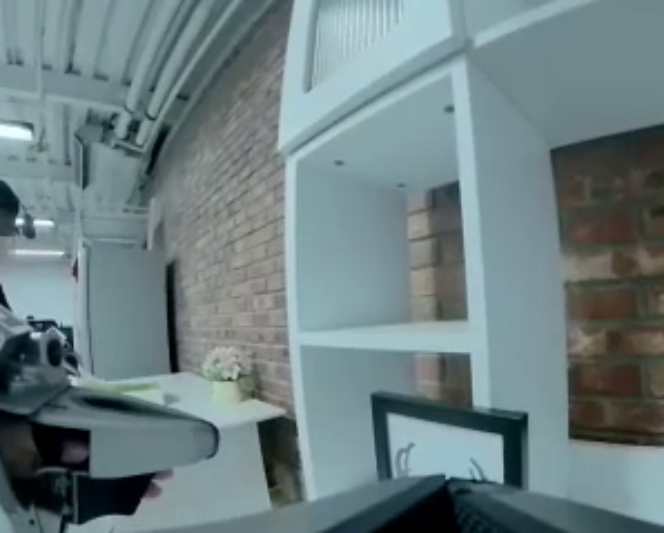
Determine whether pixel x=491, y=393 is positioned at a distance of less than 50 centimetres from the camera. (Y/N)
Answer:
Y.
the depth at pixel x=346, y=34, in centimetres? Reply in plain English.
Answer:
The distance between the lens and pixel x=346, y=34 is 42.5 centimetres.
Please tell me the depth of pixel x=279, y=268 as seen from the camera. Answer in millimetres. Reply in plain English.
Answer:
The camera is separated from pixel x=279, y=268 by 1162 millimetres.
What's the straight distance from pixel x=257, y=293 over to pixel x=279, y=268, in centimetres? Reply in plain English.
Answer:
From pixel x=257, y=293 to pixel x=279, y=268 it is 19.7 centimetres.
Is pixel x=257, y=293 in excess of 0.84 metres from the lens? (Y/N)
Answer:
Y.
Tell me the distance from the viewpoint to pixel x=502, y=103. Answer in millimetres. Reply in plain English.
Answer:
The range from the camera to pixel x=502, y=103 is 296 millimetres.
